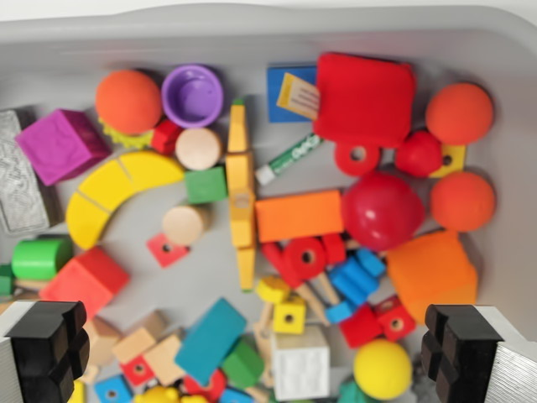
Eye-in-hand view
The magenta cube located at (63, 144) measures 72 millimeters across.
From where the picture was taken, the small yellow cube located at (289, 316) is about 474 millimeters away.
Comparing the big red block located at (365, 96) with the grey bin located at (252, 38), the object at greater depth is the big red block.
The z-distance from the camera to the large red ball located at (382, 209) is 402 millimeters.
